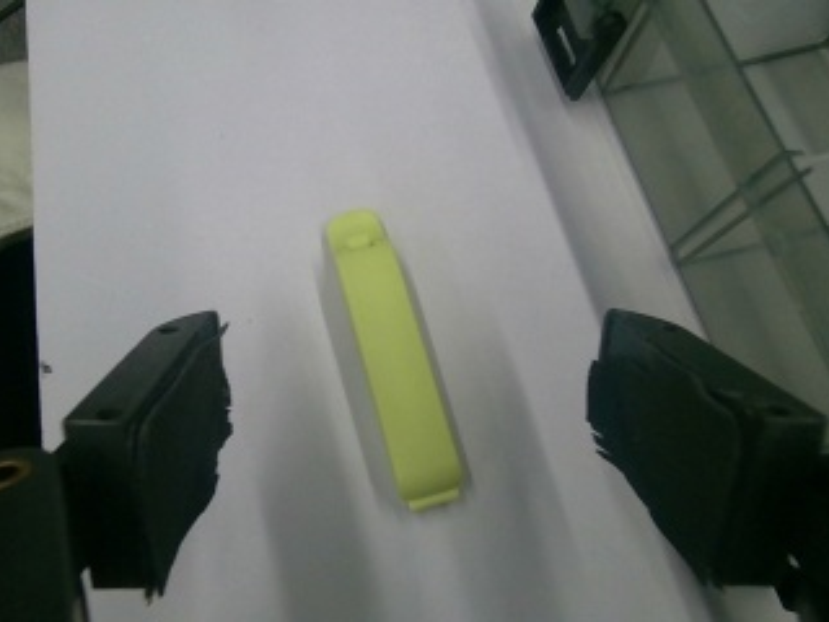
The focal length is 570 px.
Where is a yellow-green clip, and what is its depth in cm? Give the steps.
Position in the image: (392, 358)
Edges: (352, 210), (437, 503)
Apparent size = √((437 - 352)² + (503 - 210)²) = 305 px
Actual size ≈ 6.8 cm
Depth = focal length · actual size / apparent size = 570 · 6.8 / 305 = 12.7 cm
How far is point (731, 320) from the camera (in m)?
0.12
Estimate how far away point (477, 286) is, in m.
0.13
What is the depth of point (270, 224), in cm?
13.8
